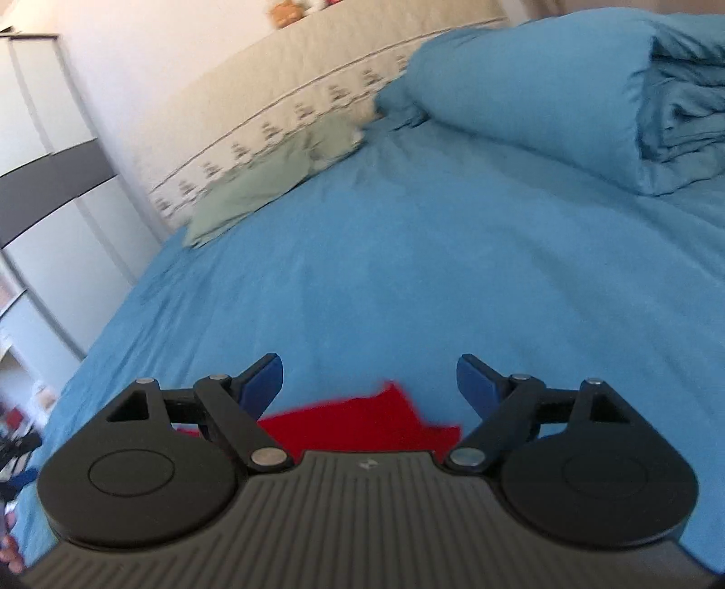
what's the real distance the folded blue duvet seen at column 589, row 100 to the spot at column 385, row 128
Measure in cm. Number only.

78.0

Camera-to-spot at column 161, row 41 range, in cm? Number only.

98.6

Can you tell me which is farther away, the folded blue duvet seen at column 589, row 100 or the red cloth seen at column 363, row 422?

folded blue duvet

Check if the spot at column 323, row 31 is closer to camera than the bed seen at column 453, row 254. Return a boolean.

False

